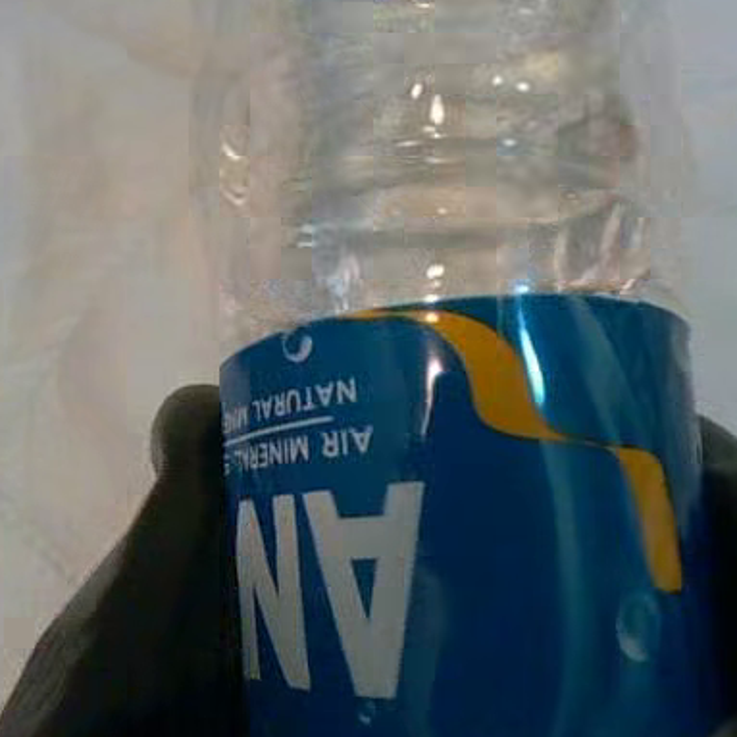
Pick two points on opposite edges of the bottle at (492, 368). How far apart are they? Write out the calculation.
Real span ~ 4.5 cm
Edge pixels: (221, 394), (686, 350)
Span in pixels = sqrt((686 - 221)**2 + (394 - 350)**2) = 467 px
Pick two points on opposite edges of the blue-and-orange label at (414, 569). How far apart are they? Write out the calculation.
Real span ~ 4.2 cm
Edge pixels: (240, 587), (705, 541)
Span in pixels = sqrt((705 - 240)**2 + (587 - 541)**2) = 467 px
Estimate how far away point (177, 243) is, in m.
0.138
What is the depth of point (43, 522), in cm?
12.5
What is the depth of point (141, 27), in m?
0.158
